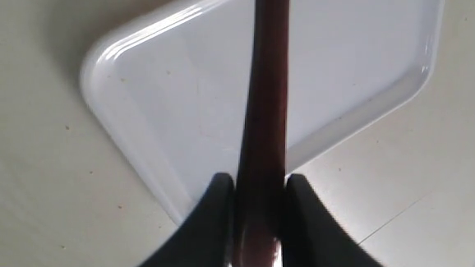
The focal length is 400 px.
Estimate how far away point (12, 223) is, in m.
0.245
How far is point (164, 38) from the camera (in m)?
0.225
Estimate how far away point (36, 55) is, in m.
0.196
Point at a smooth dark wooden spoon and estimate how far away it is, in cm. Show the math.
Pixel: (260, 182)
Edges: (248, 97), (287, 100)
Span in the image = √((287 − 248)² + (100 − 97)²) = 39 px
Real span ≈ 1.0 cm
Depth = focal length × real span / span in the image = 400 × 1.0 / 39 = 10.3 cm
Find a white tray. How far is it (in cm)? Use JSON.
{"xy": [165, 80], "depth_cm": 24.1}
